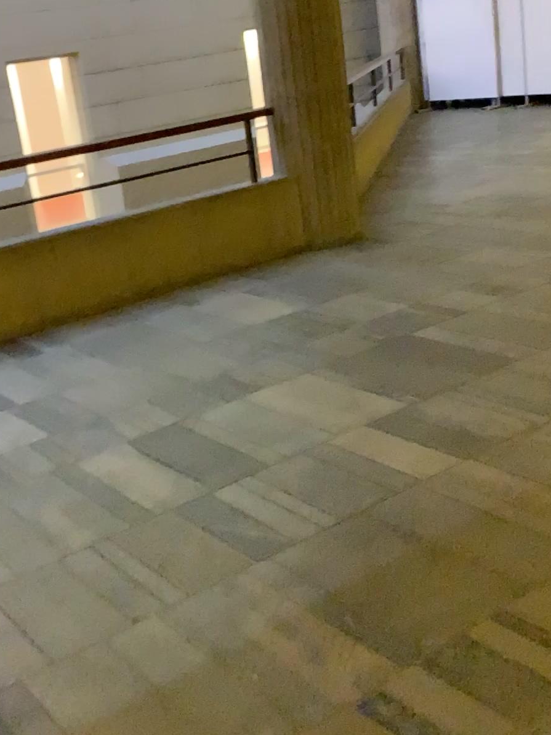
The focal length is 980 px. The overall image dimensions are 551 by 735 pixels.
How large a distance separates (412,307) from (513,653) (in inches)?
107

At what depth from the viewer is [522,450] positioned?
10.5 ft

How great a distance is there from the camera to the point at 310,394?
389 centimetres

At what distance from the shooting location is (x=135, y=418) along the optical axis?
389 cm

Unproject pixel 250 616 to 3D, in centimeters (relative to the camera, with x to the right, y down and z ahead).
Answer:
(-6, 61, 250)

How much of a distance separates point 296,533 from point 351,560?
0.77ft

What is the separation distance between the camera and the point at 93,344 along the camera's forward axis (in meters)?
4.90

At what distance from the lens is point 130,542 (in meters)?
2.92

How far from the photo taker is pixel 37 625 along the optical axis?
254 centimetres

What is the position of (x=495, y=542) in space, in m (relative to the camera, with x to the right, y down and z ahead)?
(0.58, 0.46, 2.69)

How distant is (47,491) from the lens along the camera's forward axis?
3322 millimetres

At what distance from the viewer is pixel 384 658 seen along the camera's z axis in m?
2.28

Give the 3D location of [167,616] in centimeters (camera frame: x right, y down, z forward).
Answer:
(-28, 63, 254)

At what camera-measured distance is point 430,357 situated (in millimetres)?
4123
